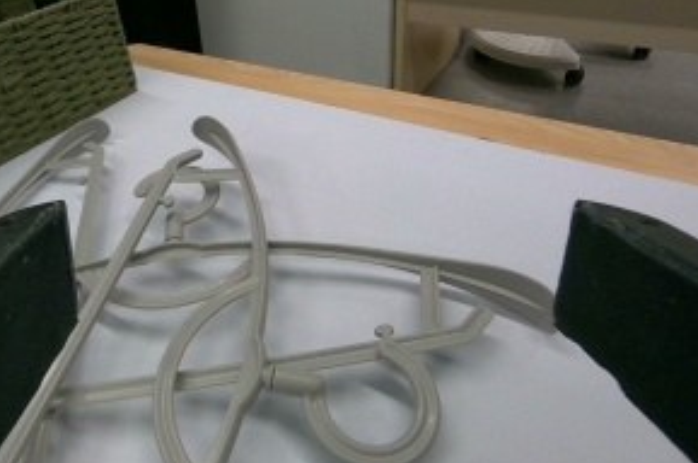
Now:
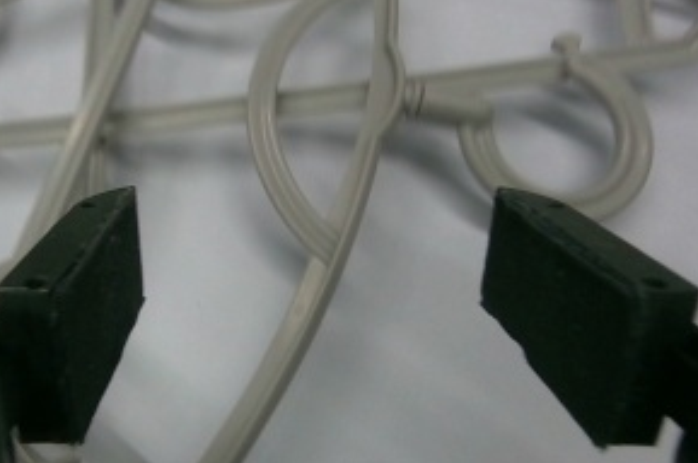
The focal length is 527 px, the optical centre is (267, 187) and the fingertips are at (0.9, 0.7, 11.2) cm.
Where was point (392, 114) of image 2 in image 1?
[251, 390]
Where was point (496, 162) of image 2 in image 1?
[327, 424]
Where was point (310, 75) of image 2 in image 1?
[214, 356]
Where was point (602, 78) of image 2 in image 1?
[400, 359]
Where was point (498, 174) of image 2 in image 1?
[329, 433]
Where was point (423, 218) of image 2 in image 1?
out of view
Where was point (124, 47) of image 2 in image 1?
[79, 337]
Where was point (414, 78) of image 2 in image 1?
[276, 360]
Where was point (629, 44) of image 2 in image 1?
[425, 331]
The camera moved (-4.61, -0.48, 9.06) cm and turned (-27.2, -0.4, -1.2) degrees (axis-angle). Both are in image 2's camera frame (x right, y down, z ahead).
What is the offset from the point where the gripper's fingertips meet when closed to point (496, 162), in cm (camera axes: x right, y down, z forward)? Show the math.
In image 1: (327, 424)
Lens distortion: small
With the camera's turn undone = (327, 424) rotated by (27.2, 0.4, 1.2) degrees = (323, 161)
Shift in x = 323 − 496 = -173 px
Pixels from centre = 323 − 267 = 56 px
Depth = (focal length × move right − pixels from centre × move ahead) ÷ shift = (527 × (-4.61) − 56 × 9.06) ÷ (-173) = (-2429.47 − 507.36) ÷ (-173) = -2936.83 ÷ (-173) = 17.0 cm
Right of the camera = (x − centre x) × depth ÷ focal length = (496 − 267) × 17.0 ÷ 527 = 7.4 cm
Down from the camera = (y − centre y) × depth ÷ focal length = (162 − 187) × 17.0 ÷ 527 = -0.8 cm
Offset = (right, down, depth) − fingertips = (7.4, -0.8, 17.0) − (0.9, 0.7, 11.2) = (6.5, -1.5, 5.8) cm
Between the fingers? no
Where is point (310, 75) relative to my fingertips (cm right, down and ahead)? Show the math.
In image 1: (214, 356)
Lens distortion: small
With the camera's turn undone = (214, 356) rotated by (27.2, 0.4, 1.2) degrees = (219, 98)
Shift in x = 219 − 310 = -91 px
Pixels from centre = 219 − 267 = -48 px
Depth = (focal length × move right − pixels from centre × move ahead) ÷ shift = (527 × (-4.61) − (-48) × 9.06) ÷ (-91) = (-2429.47 − (-434.88)) ÷ (-91) = -1994.59 ÷ (-91) = 21.9 cm
Right of the camera = (x − centre x) × depth ÷ focal length = (310 − 267) × 21.9 ÷ 527 = 1.8 cm
Down from the camera = (y − centre y) × depth ÷ focal length = (75 − 187) × 21.9 ÷ 527 = -4.7 cm
Offset = (right, down, depth) − fingertips = (1.8, -4.7, 21.9) − (0.9, 0.7, 11.2) = (0.9, -5.4, 10.7) cm
Between the fingers? no
